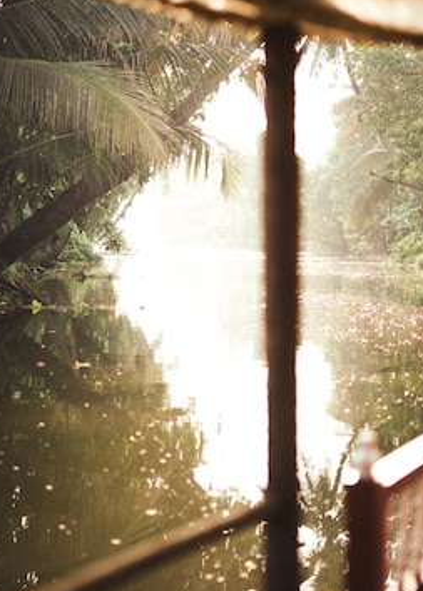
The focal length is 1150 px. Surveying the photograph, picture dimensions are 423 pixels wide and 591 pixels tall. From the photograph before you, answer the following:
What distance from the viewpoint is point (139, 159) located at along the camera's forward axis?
24.9 meters

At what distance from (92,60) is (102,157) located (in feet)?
10.6

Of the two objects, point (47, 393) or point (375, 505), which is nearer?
point (375, 505)

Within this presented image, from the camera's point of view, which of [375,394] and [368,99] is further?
[368,99]

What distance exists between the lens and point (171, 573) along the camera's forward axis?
7.93 meters

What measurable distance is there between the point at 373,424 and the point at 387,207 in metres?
56.5

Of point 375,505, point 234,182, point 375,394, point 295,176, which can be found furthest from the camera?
point 234,182

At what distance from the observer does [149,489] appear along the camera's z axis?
10005 mm

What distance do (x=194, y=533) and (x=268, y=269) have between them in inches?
43.3

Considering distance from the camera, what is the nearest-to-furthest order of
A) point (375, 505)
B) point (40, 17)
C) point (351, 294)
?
point (375, 505) < point (40, 17) < point (351, 294)

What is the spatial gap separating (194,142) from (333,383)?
11.9 meters

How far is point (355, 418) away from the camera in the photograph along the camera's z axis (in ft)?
43.7

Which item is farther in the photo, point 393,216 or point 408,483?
point 393,216

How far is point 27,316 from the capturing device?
24560 millimetres

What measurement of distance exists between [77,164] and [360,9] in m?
22.0

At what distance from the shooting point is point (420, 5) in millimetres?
3989

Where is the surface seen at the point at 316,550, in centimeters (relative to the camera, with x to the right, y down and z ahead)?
(76, 185, 849)

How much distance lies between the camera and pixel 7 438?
11877 millimetres

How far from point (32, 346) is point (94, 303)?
9.92m

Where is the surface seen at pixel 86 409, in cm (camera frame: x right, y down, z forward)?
(-148, 135, 1364)

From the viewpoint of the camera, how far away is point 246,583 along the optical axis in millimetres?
7715

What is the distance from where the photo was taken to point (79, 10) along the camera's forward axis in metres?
21.8

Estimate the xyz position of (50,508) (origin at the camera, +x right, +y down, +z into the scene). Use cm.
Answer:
(-129, 171, 926)
